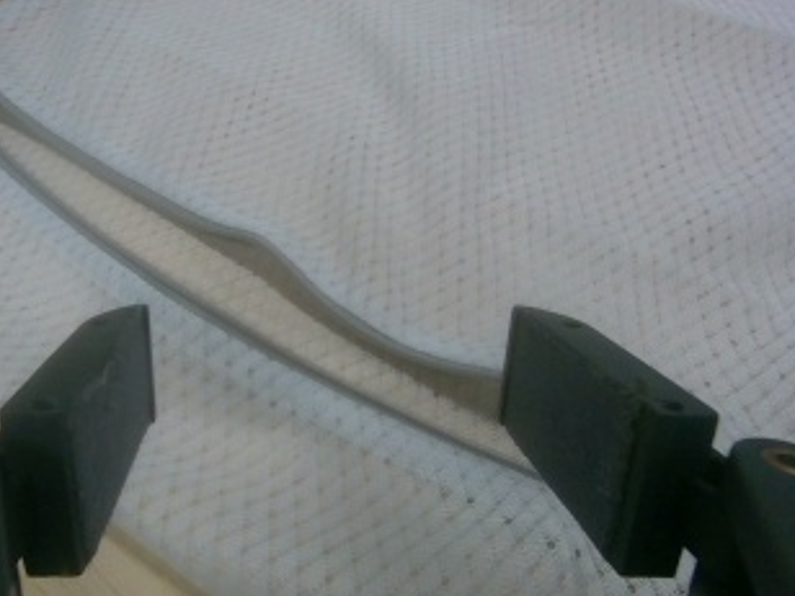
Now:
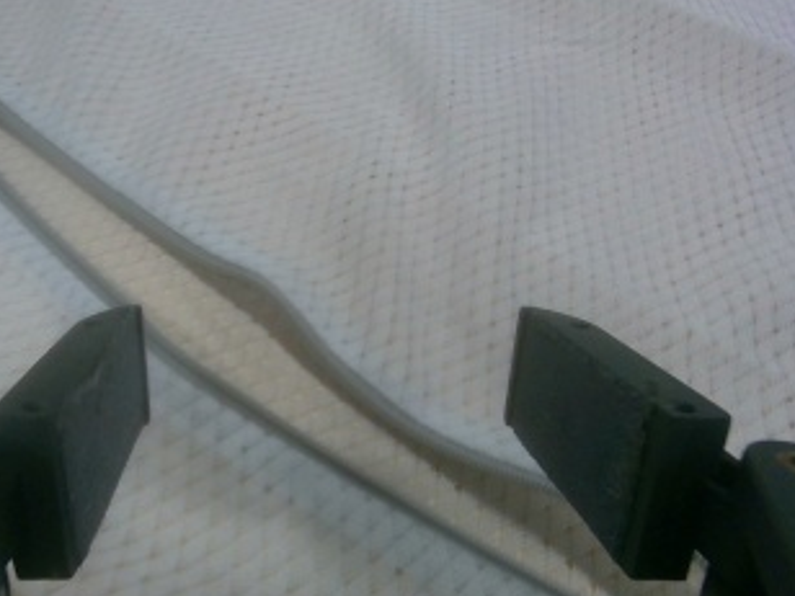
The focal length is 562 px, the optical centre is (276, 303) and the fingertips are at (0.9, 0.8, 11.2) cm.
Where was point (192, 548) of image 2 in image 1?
[212, 455]
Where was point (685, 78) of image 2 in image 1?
[628, 45]
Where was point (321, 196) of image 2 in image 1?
[306, 169]
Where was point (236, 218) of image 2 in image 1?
[233, 192]
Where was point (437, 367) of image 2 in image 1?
[414, 299]
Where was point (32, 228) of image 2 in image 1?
[60, 214]
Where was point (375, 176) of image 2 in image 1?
[352, 148]
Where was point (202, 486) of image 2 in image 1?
[217, 404]
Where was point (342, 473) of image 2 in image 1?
[335, 387]
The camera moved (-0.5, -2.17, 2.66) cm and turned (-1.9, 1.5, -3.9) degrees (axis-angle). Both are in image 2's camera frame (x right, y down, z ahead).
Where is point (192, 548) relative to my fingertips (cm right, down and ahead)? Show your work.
Same point in image 1: (212, 455)
Lens distortion: small
Without the rotation = (212, 455) rotated by (1.9, -1.5, 3.9) degrees = (188, 431)
Shift in y = 431 - 548 = -117 px
Pixels from centre = 431 - 303 = 128 px
Depth = (focal length * move down - pixels from centre * move ahead) / shift = (562 * (-2.17) - 128 * 2.66) / (-117) = (-1219.54 - 340.48) / (-117) = -1560.02 / (-117) = 13.3 cm
Right of the camera = (x - centre x) * depth / focal length = (192 - 276) * 13.3 / 562 = -2.0 cm
Down from the camera = (y - centre y) * depth / focal length = (548 - 303) * 13.3 / 562 = 5.8 cm
From the fingertips = (right, down, depth) - fingertips = (-2.0, 5.8, 13.3) - (0.9, 0.8, 11.2) = (-2.9, 5.0, 2.1) cm
Between the fingers? no
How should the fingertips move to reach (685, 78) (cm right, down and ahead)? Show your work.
Same point in image 1: (628, 45)
Lens distortion: small
Without the rotation = (628, 45) rotated by (1.9, -1.5, 3.9) degrees = (630, 51)
Shift in x = 630 - 685 = -55 px
Pixels from centre = 630 - 276 = 354 px
Depth = (focal length * move right - pixels from centre * move ahead) / shift = (562 * (-0.5) - 354 * 2.66) / (-55) = (-281 - 941.64) / (-55) = -1222.64 / (-55) = 22.2 cm
Right of the camera: about 16.3 cm
Down from the camera: about -9.0 cm
From the fingertips = (right, down, depth) - fingertips = (16.3, -9.0, 22.2) - (0.9, 0.8, 11.2) = (15.4, -9.8, 11.0) cm
Between the fingers? no
